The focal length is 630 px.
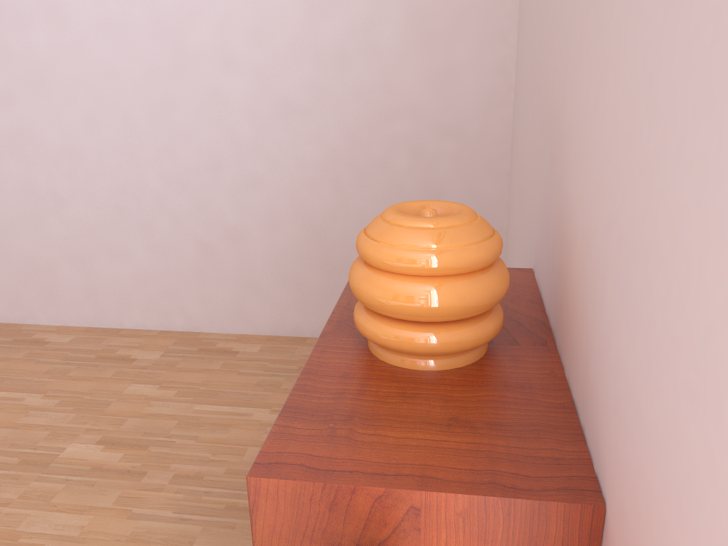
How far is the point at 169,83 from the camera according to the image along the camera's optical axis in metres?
2.34

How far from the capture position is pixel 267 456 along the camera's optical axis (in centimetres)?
79

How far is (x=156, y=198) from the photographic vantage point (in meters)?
2.49

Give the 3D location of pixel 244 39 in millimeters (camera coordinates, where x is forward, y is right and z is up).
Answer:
(2242, -423, 830)

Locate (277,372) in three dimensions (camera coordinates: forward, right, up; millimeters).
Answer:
(2305, -316, -365)

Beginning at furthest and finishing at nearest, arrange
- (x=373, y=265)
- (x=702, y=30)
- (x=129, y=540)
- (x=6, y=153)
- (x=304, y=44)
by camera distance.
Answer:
1. (x=6, y=153)
2. (x=304, y=44)
3. (x=129, y=540)
4. (x=373, y=265)
5. (x=702, y=30)

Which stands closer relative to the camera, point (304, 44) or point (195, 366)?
point (304, 44)

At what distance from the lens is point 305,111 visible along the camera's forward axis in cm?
229

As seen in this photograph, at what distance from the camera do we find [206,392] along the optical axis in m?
2.18

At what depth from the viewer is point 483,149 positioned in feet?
7.35

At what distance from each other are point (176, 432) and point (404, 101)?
4.42 ft

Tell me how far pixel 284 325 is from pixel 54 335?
986 millimetres

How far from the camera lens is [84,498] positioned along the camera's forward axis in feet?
5.46

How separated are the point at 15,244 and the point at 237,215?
997mm

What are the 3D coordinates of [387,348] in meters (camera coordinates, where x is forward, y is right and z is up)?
(0.99, 0.04, -0.12)

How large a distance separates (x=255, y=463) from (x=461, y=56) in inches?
68.9

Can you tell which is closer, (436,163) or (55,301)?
(436,163)

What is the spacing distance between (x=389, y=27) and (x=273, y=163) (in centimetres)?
64

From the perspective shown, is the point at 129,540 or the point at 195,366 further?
the point at 195,366

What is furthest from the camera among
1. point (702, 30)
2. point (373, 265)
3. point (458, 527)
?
point (373, 265)

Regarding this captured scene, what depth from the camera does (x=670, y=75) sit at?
0.52m

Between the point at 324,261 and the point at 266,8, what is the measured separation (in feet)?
3.08

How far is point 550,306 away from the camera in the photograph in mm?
1154
